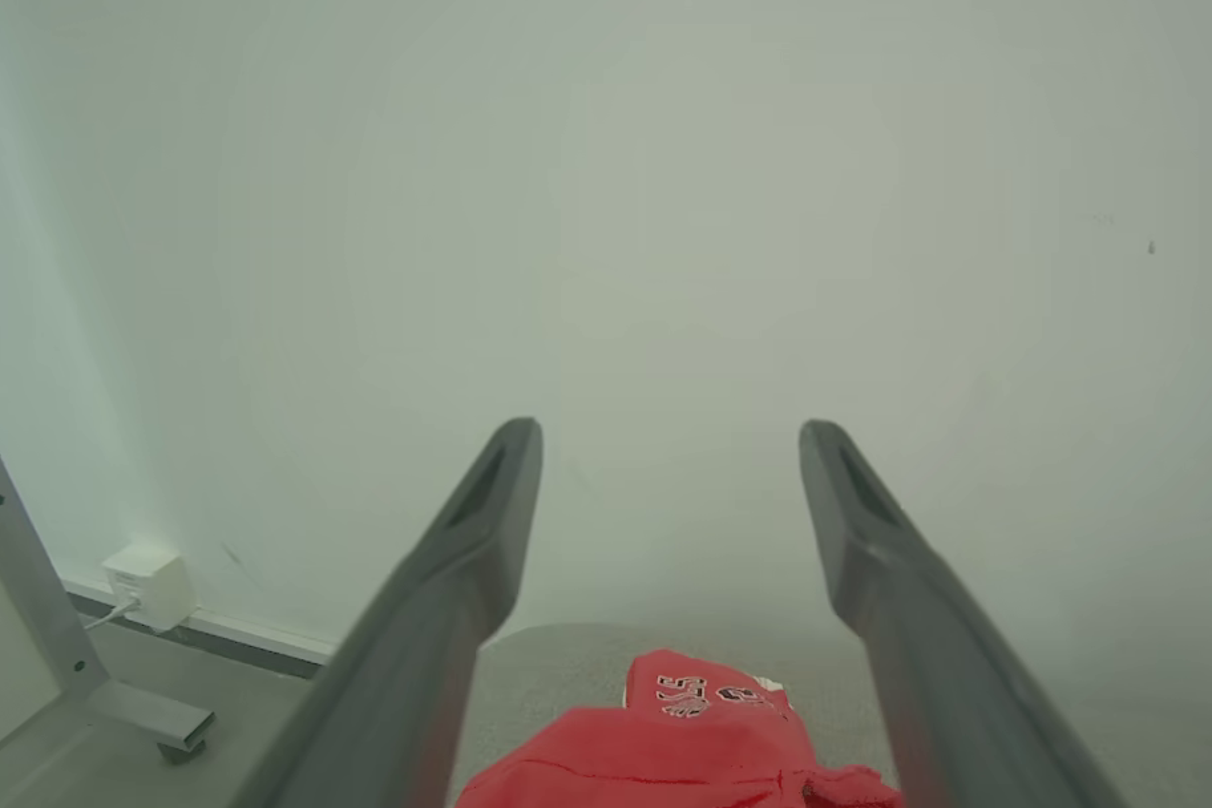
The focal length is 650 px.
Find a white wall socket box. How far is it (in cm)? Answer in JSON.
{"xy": [148, 585], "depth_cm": 78.5}
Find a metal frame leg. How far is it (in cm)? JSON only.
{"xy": [35, 590], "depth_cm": 66.7}
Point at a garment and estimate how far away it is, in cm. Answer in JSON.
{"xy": [673, 778], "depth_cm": 20.2}
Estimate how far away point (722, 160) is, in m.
0.454
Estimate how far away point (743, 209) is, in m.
0.462
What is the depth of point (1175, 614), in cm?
47.1
